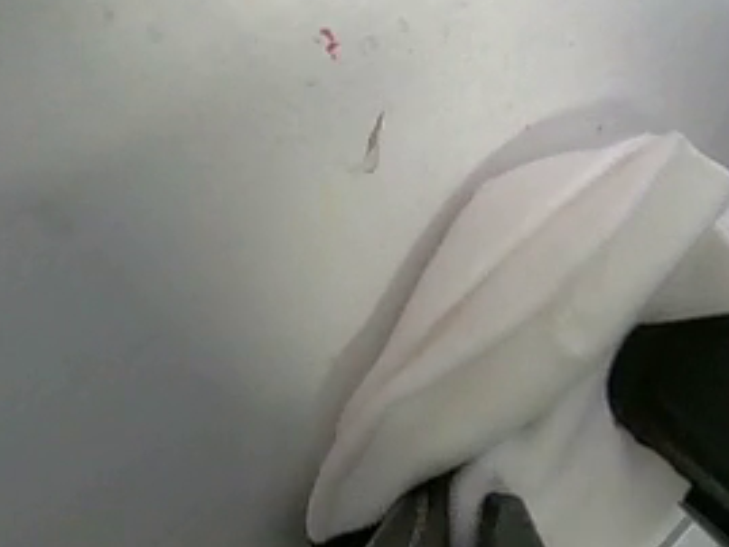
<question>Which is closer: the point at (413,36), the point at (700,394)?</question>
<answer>the point at (413,36)</answer>
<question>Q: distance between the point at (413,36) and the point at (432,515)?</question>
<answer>5.7cm</answer>
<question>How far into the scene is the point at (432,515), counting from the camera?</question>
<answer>12.8cm</answer>
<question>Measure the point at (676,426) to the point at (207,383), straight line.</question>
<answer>6.8cm</answer>
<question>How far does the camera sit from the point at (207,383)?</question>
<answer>12.1cm</answer>
